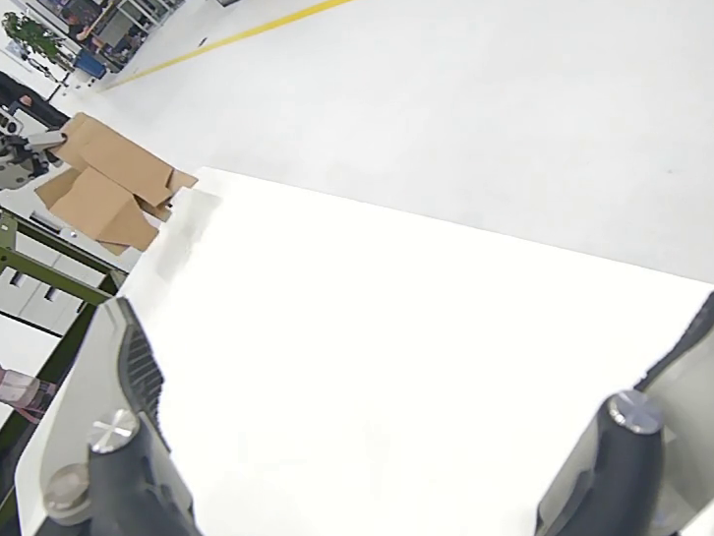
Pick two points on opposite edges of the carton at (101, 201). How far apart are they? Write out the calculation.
Real size ≈ 14.9 cm
Opposite edges: (83, 233), (136, 143)
Apparent size = √((136 - 83)² + (233 - 143)²) = 104 px
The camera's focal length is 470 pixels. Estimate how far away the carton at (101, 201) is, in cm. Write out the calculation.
Depth = focal length × real size / apparent size = 470 × 14.9 / 104 = 67.3 cm
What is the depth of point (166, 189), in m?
0.667
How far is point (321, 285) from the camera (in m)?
0.452
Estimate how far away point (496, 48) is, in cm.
152.8
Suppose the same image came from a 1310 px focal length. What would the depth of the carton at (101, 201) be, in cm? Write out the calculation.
Depth = focal length × real size / apparent size = 1310 × 14.9 / 104 = 187.7 cm
